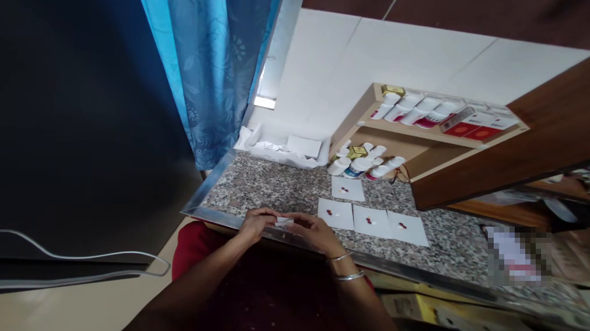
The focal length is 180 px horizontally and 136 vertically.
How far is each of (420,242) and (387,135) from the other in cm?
42.0

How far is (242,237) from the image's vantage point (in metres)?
0.34

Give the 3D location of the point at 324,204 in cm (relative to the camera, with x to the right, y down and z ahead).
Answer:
(7.6, 14.7, 55.4)

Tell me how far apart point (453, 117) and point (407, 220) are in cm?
36.3

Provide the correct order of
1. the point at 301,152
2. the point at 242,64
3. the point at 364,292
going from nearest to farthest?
the point at 364,292 → the point at 242,64 → the point at 301,152

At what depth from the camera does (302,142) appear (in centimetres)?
69.8

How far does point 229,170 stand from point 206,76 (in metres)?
0.35

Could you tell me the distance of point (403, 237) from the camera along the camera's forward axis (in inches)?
21.80

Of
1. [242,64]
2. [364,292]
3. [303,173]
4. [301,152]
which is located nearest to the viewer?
[364,292]

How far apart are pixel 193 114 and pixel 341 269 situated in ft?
2.09

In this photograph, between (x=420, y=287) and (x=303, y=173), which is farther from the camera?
(x=420, y=287)

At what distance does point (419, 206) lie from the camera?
2.089ft

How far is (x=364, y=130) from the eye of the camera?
68.1 cm

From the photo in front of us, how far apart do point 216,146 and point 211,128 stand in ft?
0.43

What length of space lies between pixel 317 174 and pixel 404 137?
1.059ft

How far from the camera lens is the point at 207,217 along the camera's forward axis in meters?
0.43

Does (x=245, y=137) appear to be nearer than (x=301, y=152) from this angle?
Yes

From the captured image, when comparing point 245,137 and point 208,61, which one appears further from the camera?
point 245,137

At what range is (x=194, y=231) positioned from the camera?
1.772 feet

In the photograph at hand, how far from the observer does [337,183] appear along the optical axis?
627mm

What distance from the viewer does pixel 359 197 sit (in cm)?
61.2

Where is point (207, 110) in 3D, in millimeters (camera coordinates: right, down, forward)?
(-271, -229, 534)

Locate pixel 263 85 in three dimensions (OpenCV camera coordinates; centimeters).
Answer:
(-11.1, -36.5, 63.4)
